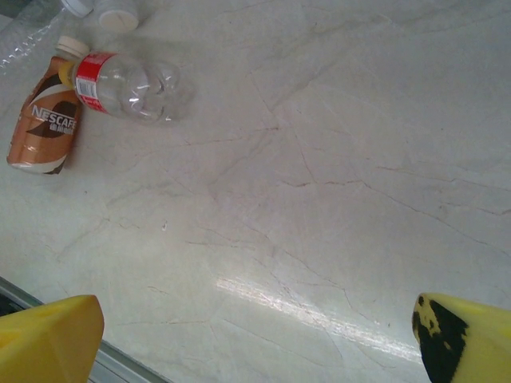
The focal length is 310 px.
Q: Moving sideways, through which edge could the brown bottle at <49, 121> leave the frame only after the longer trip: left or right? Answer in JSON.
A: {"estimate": "right"}
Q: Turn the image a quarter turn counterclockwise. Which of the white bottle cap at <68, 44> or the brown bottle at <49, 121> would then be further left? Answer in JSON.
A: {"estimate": "the white bottle cap"}
